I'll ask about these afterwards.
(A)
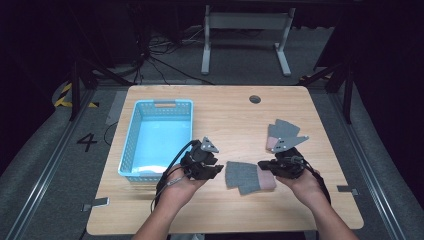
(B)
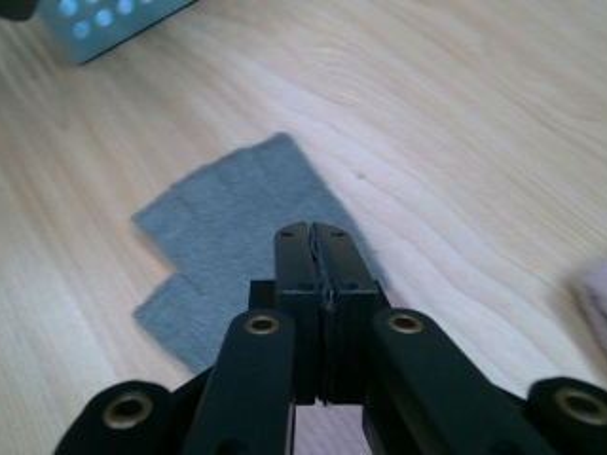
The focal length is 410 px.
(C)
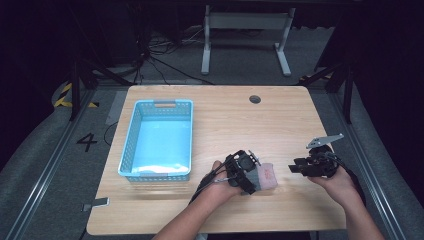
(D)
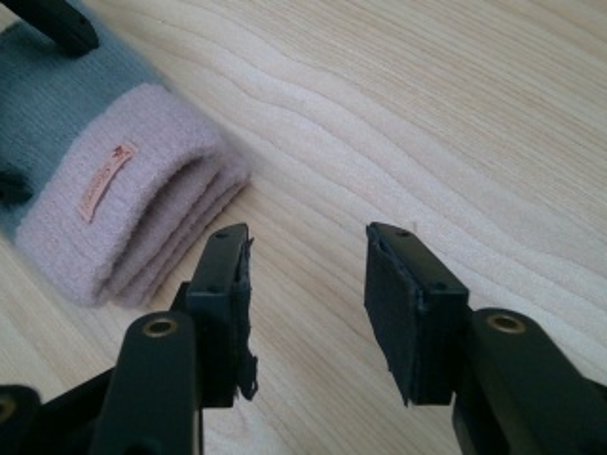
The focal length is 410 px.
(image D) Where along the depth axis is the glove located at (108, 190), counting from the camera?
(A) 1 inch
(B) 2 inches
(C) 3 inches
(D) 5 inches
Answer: (D)
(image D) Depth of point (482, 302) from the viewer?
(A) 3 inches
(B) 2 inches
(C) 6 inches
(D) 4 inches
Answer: (C)
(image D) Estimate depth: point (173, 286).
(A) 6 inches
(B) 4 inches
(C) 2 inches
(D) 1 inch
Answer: (A)
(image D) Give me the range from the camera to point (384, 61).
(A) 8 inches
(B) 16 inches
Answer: (A)
